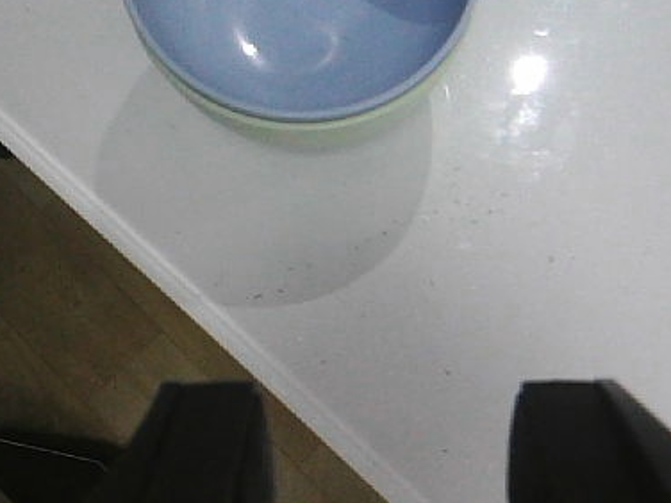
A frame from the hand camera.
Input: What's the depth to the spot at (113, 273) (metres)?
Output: Depth: 1.195 m.
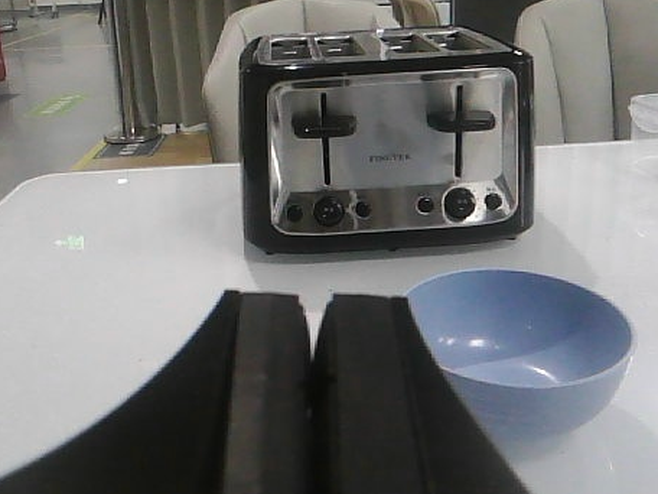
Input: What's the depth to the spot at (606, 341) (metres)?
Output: Depth: 0.416 m.
